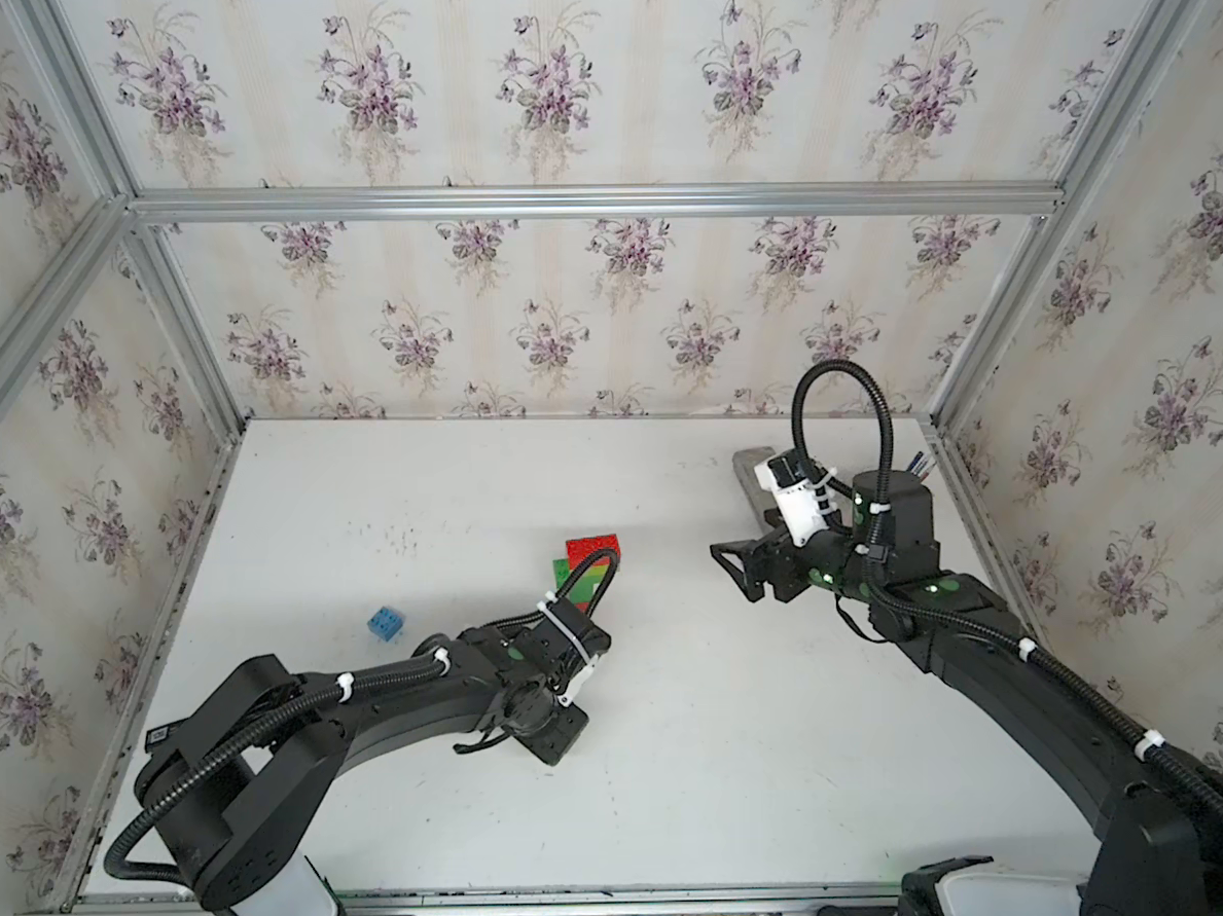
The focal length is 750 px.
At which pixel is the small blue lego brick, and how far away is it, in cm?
(386, 621), 97.0 cm
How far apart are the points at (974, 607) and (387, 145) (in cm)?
83.0
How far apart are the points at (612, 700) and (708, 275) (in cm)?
60.9
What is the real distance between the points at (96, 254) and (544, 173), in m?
0.536
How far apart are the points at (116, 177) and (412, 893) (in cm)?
89.8
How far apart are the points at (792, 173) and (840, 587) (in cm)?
57.6
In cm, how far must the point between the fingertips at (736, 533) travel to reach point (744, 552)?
10.3
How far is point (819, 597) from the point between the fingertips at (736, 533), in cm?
12.3
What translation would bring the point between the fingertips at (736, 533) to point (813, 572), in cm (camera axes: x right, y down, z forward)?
5.0, 3.2, -11.0
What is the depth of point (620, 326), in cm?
113.3
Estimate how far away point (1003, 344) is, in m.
1.125
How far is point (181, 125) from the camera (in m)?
0.898
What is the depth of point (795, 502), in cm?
74.0
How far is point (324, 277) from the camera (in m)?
1.067
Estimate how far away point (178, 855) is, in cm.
43.9
